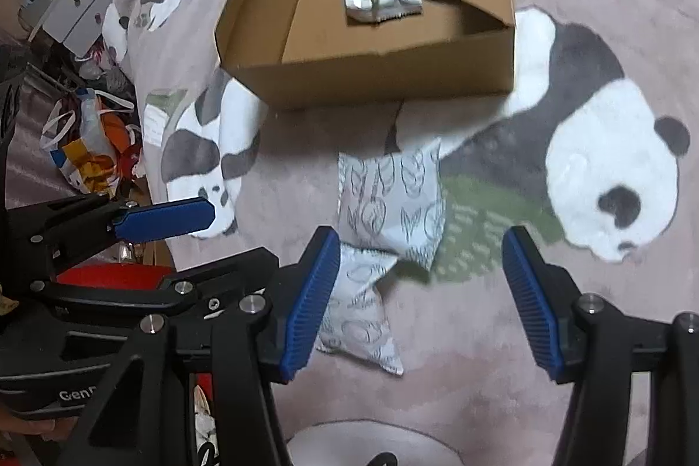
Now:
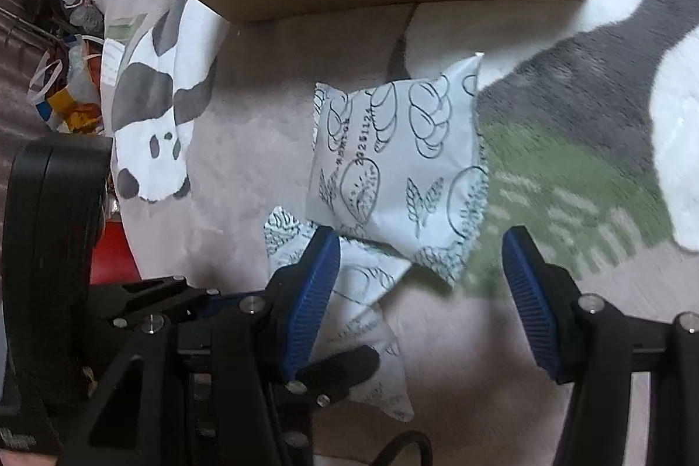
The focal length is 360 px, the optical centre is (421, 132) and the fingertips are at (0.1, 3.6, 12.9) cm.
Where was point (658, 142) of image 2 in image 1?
[551, 182]
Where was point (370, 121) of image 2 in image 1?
[379, 177]
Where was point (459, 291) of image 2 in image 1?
[433, 277]
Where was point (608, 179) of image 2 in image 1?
[519, 205]
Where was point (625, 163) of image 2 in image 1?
[530, 195]
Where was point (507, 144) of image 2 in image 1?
[457, 188]
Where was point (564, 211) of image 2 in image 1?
[493, 225]
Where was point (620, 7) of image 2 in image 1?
[530, 98]
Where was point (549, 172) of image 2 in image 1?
[483, 203]
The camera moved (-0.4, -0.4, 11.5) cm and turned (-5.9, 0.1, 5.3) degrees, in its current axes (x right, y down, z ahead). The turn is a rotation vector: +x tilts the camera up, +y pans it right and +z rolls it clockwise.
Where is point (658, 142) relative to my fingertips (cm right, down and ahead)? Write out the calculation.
In image 1: (551, 182)
Lens distortion: too large to triangulate
Estimated depth ≈ 13.8 cm
Right of the camera ≈ 10.8 cm
Down from the camera ≈ 0.5 cm
From the fingertips = (right, down, depth) − fingertips = (10.8, 0.5, 13.8) − (0.1, 3.6, 12.9) = (10.7, -3.1, 0.9) cm
Between the fingers? no
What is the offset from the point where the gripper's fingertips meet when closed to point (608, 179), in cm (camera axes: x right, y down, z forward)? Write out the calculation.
In image 1: (519, 205)
Lens distortion: too large to triangulate
Estimated depth ≈ 14.4 cm
Right of the camera ≈ 8.3 cm
Down from the camera ≈ 2.1 cm
From the fingertips = (right, down, depth) − fingertips = (8.3, 2.1, 14.4) − (0.1, 3.6, 12.9) = (8.2, -1.5, 1.5) cm
Between the fingers? no
